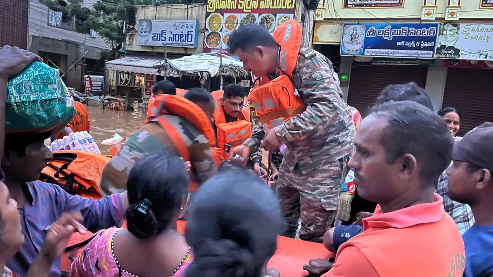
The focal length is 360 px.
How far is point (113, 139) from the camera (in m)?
4.80
